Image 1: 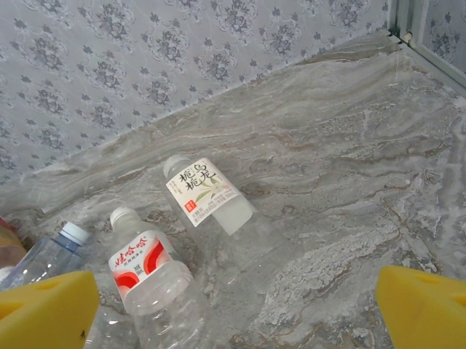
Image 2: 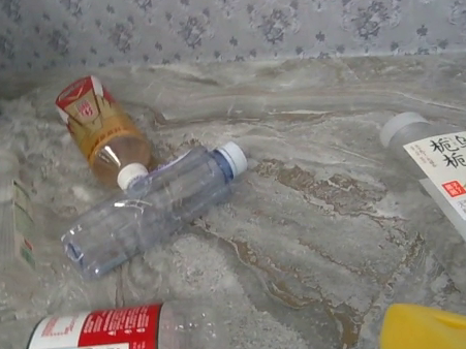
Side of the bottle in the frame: left.
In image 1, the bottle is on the left.
